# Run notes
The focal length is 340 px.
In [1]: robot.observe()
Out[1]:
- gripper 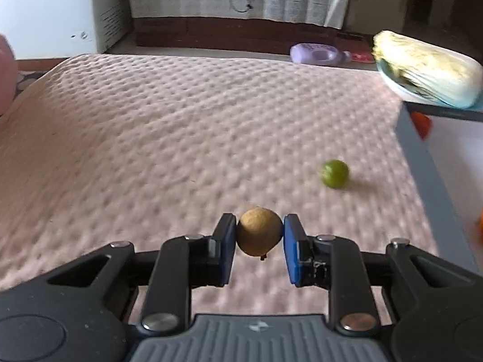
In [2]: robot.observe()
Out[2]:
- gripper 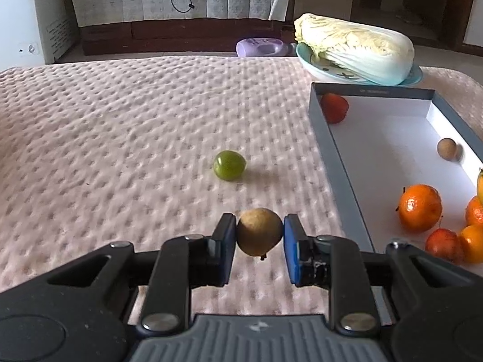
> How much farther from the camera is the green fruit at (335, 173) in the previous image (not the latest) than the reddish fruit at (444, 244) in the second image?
3.9 inches.
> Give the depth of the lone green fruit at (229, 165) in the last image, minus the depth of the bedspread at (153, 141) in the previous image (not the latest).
-2.7 inches.
